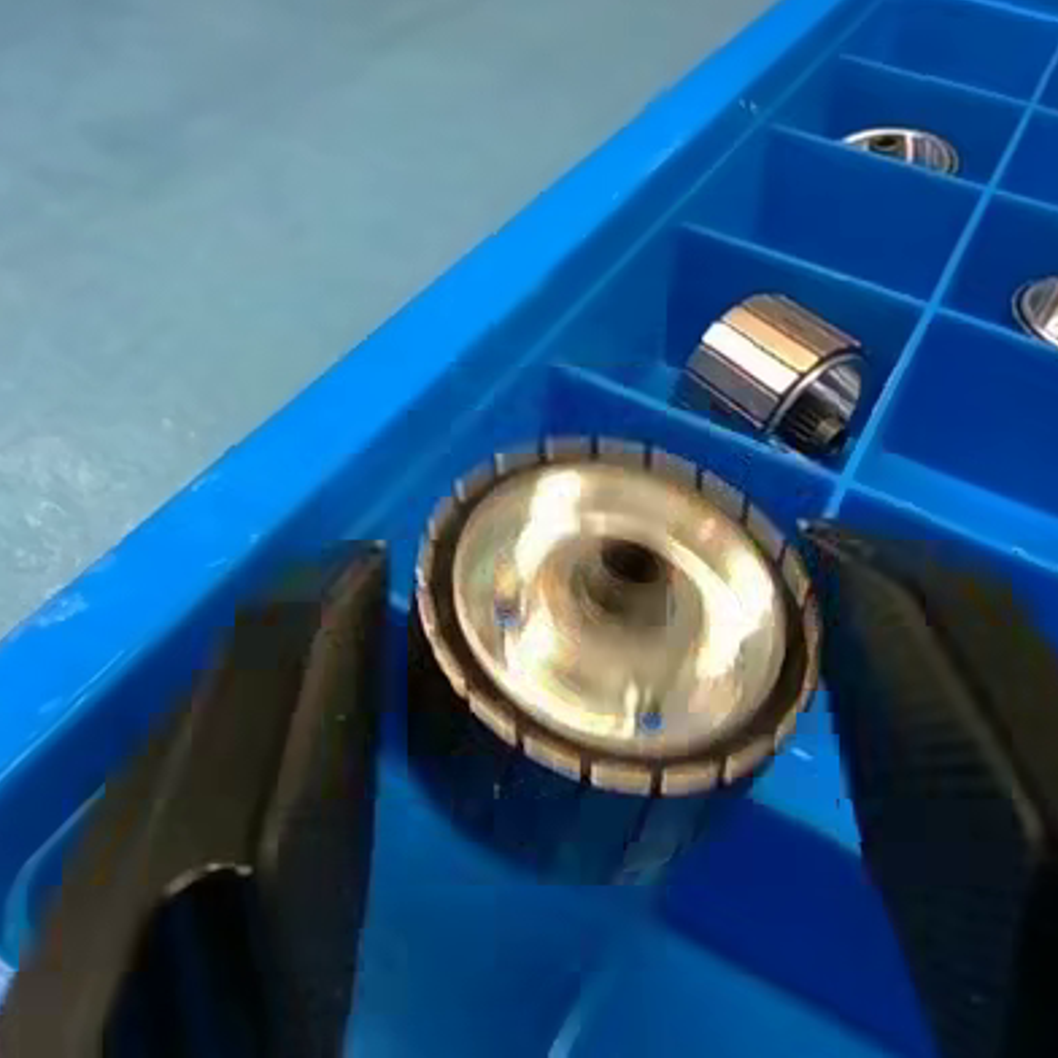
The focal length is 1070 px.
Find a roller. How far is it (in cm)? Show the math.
Location: (616, 638)
Opposite edges: (605, 881), (621, 441)
Size in the image = sqrt((621 - 605)^2 + (881 - 441)^2) = 440 px
True size: about 4.3 cm
Distance = focal length * true size / size in the image = 1070 * 4.3 / 440 = 10.5 cm
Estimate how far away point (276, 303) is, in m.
0.252
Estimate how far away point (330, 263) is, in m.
0.266
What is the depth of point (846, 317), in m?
0.194
